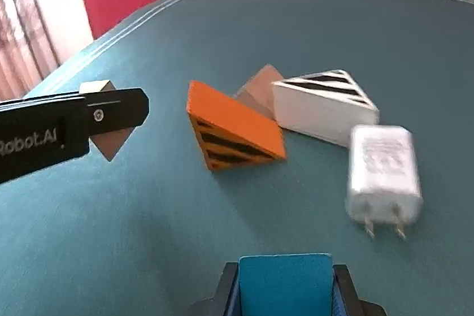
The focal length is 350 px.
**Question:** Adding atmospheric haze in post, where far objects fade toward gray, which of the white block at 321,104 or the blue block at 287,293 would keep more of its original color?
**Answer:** the blue block

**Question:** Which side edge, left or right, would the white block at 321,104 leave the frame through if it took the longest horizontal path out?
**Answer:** left

